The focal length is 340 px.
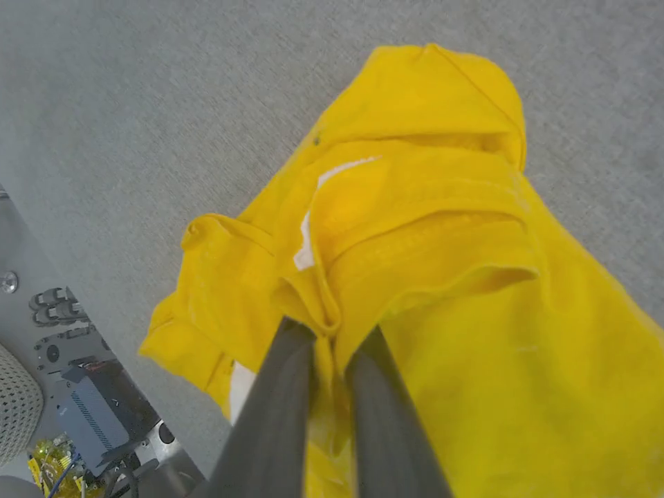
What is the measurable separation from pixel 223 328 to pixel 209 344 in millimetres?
22

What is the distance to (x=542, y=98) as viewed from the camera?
0.428ft

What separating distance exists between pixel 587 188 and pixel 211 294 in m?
0.15

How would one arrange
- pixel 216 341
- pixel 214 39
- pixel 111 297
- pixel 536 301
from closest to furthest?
1. pixel 536 301
2. pixel 216 341
3. pixel 214 39
4. pixel 111 297

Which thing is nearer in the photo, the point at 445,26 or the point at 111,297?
the point at 445,26

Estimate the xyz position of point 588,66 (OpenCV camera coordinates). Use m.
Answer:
(0.096, -0.068, 0.128)

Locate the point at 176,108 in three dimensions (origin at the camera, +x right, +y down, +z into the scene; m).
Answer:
(-0.080, -0.072, 0.171)

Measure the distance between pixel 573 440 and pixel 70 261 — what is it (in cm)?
25.9

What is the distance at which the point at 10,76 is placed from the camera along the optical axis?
20.7 cm

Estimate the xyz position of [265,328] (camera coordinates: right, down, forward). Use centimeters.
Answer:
(-2.6, 3.2, 13.7)

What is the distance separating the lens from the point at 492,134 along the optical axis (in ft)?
0.40

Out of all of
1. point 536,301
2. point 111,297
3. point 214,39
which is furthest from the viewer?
point 111,297

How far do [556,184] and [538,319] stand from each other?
0.165 ft

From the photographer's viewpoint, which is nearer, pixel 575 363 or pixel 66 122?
pixel 575 363

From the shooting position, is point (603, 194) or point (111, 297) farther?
point (111, 297)

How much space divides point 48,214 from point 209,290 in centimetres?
14.3

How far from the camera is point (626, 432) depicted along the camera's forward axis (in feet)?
0.39

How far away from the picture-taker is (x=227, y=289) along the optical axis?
0.460 feet

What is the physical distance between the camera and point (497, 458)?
127 mm

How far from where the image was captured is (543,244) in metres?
0.12

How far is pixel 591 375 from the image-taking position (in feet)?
0.39

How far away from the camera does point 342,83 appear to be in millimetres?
148

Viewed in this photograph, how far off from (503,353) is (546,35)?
12.1 centimetres
